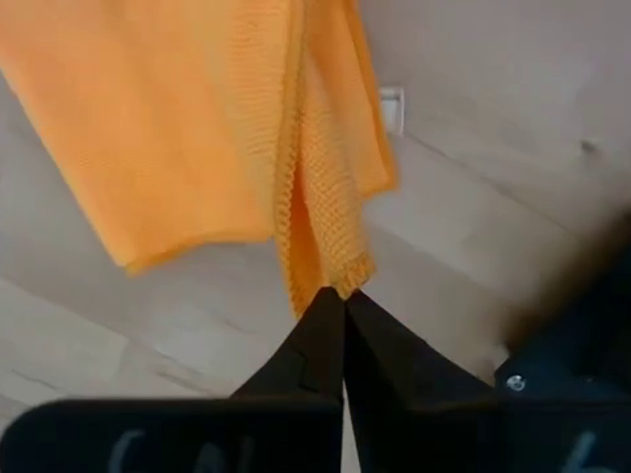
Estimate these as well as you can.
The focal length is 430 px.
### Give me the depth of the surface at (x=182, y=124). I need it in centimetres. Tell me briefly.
From the lens, the surface at (x=182, y=124) is about 20.0 centimetres away.

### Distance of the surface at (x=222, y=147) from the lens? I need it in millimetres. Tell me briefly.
In this image, the depth of the surface at (x=222, y=147) is roughly 201 millimetres.

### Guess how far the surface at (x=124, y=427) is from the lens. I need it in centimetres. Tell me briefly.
The surface at (x=124, y=427) lies at roughly 3.5 centimetres from the camera.

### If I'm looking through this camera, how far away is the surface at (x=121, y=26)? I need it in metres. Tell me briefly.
In camera coordinates, the surface at (x=121, y=26) has a depth of 0.185 metres.

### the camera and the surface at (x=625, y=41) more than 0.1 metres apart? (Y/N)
Y

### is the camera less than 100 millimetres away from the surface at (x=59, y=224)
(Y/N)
N

